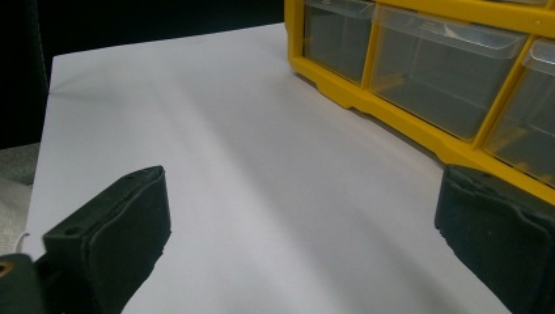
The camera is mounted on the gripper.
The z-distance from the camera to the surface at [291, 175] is 232 millimetres.
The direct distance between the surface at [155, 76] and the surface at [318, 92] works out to 232 millimetres.
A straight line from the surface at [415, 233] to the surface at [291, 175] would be 98 millimetres long.
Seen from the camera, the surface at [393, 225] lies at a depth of 191 millimetres.
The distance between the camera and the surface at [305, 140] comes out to 272 millimetres.
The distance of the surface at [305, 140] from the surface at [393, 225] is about 114 millimetres.
